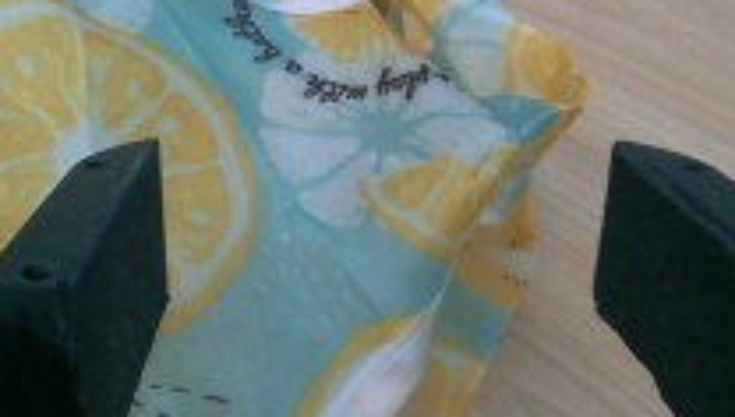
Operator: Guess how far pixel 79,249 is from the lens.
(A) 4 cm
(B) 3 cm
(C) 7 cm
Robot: C
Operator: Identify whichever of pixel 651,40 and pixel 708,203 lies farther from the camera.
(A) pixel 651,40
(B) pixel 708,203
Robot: A
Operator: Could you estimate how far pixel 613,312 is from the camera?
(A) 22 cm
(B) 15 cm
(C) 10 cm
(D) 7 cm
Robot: C
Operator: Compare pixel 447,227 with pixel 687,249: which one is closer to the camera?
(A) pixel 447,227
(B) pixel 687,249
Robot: B
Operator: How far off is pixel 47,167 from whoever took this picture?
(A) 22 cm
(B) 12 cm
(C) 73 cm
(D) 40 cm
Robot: B
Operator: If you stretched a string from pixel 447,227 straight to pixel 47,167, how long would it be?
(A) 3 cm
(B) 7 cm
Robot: B
